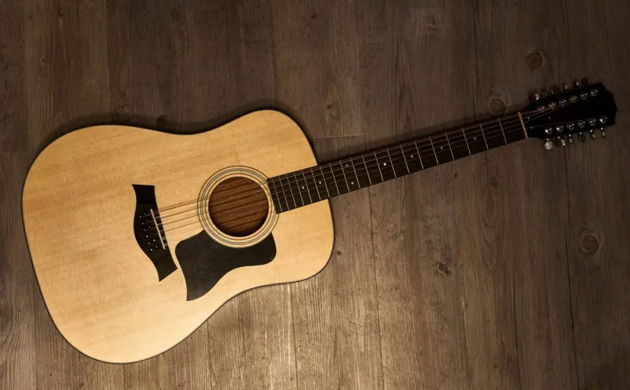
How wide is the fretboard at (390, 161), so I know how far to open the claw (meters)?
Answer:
Close to 0.05 meters.
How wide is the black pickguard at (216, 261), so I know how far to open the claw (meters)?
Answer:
Close to 0.08 meters.
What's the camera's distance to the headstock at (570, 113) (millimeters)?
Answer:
The headstock at (570, 113) sits about 903 millimeters away.
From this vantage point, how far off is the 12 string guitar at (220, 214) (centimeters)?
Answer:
That's 87 centimeters.
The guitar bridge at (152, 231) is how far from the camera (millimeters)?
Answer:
Roughly 855 millimeters.
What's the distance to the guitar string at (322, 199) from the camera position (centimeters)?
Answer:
Close to 88 centimeters.
